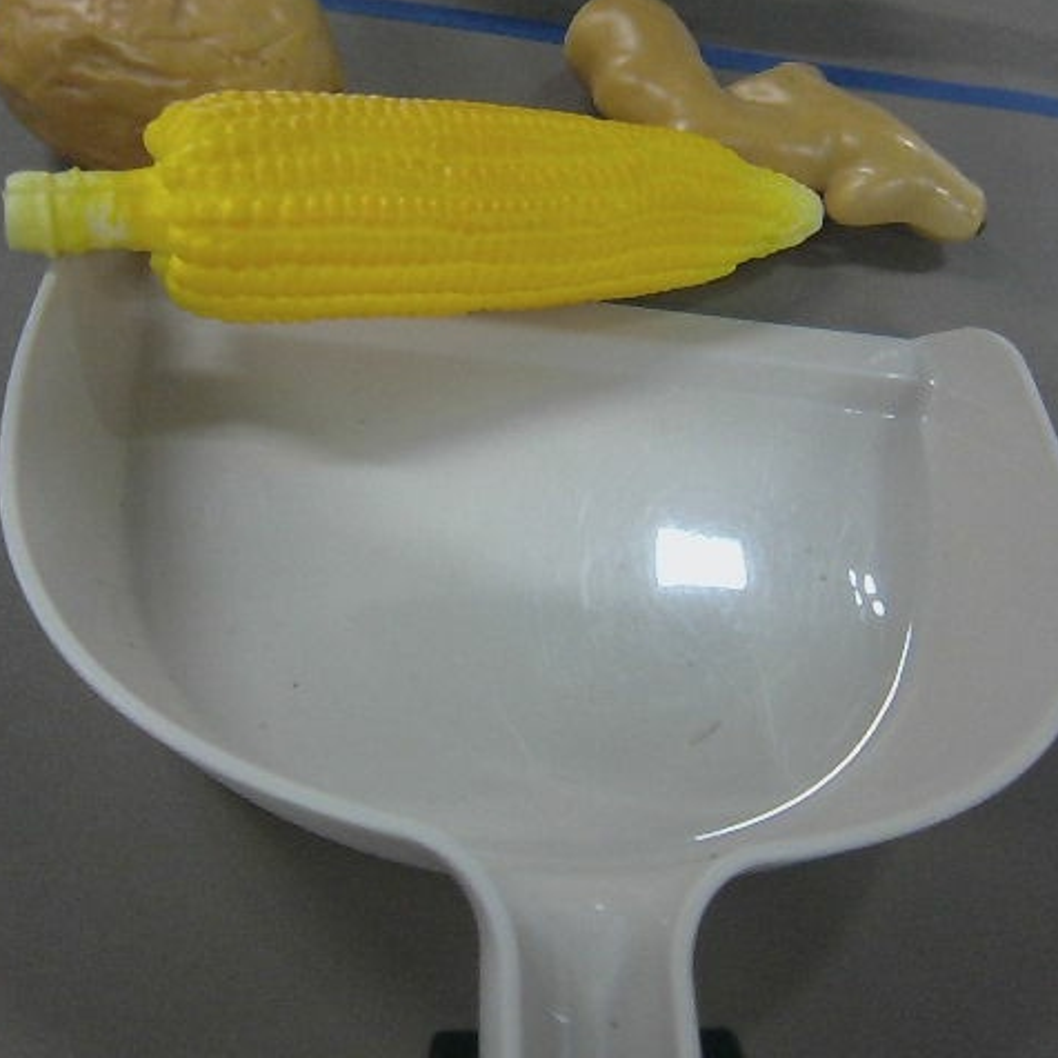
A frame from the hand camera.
[request] How wide is the yellow corn cob, so I know how far to open the claw? No need to be exact.
[reply] 5cm.
[request] How far off is the tan ginger root @ <632, 52> from whoever took this picture? No need to be exact.
[reply] 30cm.
